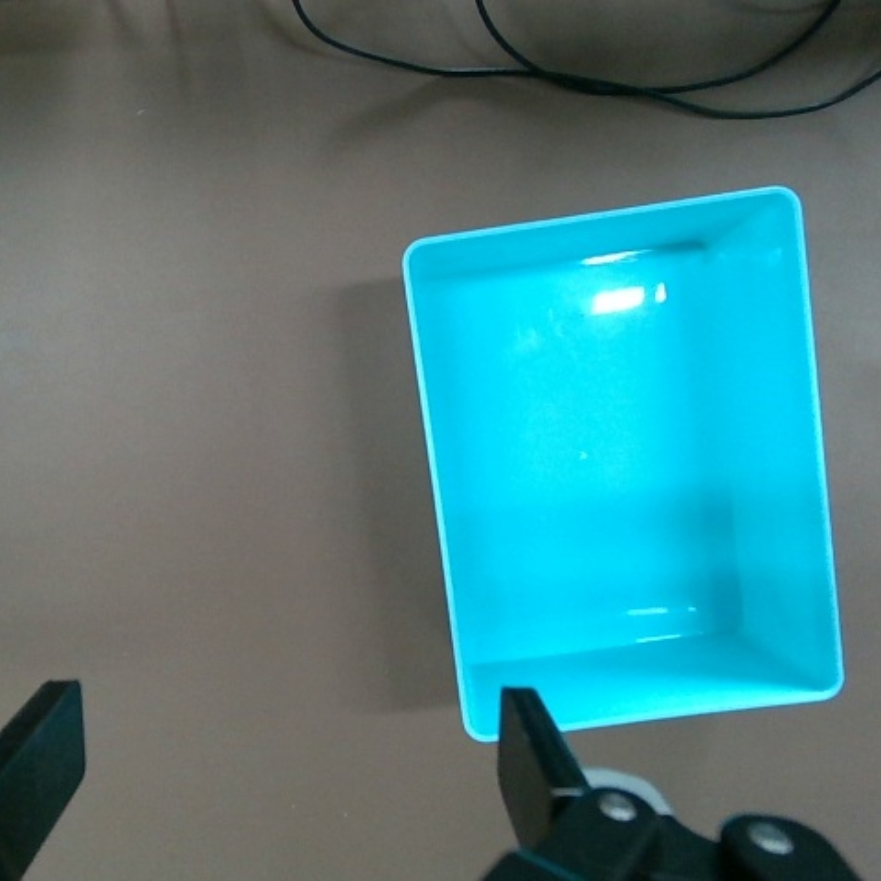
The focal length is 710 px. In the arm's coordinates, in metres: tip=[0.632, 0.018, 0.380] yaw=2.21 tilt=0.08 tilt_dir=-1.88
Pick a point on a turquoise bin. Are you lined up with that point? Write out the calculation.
Turquoise bin: at (619, 366)
Where the gripper would land: (350, 497)
Offset right in the picture ≈ 0.204 m
Offset up in the picture ≈ 0.098 m
Picture right, in the arm's axes = (cos(yaw), sin(yaw)) = (cos(2.21), sin(2.21)) = (-0.597, 0.803)
Picture up, in the arm's axes = (-sin(yaw), cos(yaw)) = (-0.803, -0.597)
Move = offset right * picture right + offset up * picture up = 0.204 * (-0.597, 0.803) + 0.098 * (-0.803, -0.597) = (-0.200, 0.105) m
Target = tip + move = (0.632, 0.018) + (-0.200, 0.105) = (0.432, 0.123) m
Length of the move = sqrt((-0.200)^2 + 0.105^2) = 0.226 m
Lined up (within 0.02 m)? 0.226 >= 0.02, so no
